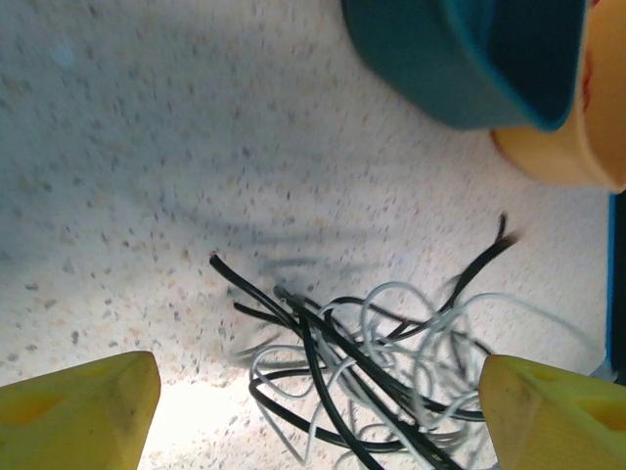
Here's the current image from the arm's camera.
Please report the distance between the lens and point x=78, y=97. In centimetres, please. 12.8 cm
For this image, determine the depth of point x=547, y=246. In centimetres, please. 39.4 cm
How far back from the lens is point x=521, y=241? In centimetres, please. 35.4 cm
Please tell me whether point x=501, y=395 or point x=184, y=141 is farther from the camera. point x=184, y=141
